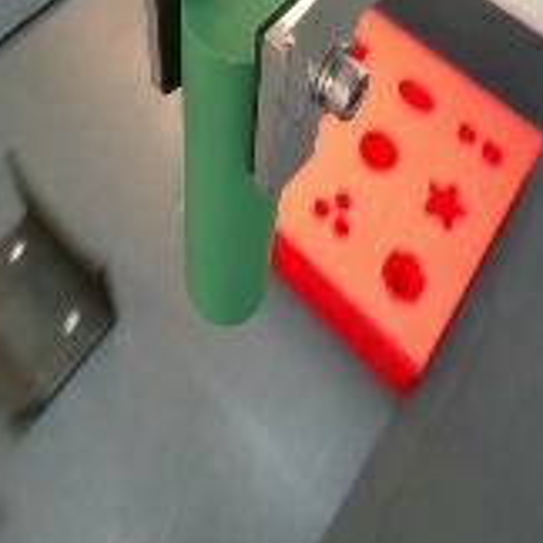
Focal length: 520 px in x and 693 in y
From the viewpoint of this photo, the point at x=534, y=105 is 56.7 centimeters away.
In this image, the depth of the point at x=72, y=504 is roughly 38.8 centimeters.
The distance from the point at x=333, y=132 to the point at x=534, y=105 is 23.4 centimeters.
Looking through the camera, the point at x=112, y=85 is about 53.6 centimeters away.
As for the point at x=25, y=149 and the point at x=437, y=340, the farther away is the point at x=25, y=149.
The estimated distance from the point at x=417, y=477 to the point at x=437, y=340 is 8.0 centimeters.
